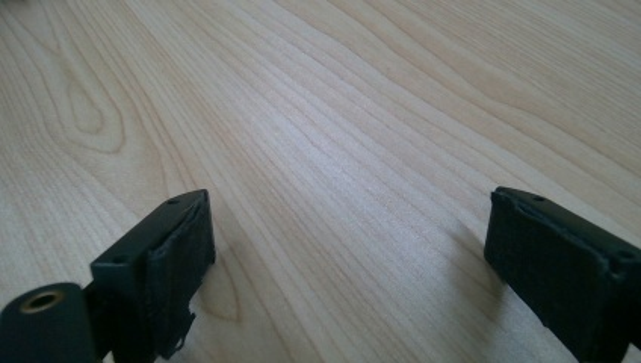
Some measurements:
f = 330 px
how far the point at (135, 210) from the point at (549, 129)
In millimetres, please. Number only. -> 151
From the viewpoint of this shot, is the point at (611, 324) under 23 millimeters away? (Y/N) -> N
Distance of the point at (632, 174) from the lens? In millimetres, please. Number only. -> 114
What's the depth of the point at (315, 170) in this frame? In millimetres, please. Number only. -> 115
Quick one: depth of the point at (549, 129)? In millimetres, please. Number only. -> 123
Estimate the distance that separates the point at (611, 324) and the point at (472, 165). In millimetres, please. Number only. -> 67
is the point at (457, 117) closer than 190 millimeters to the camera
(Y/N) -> Y
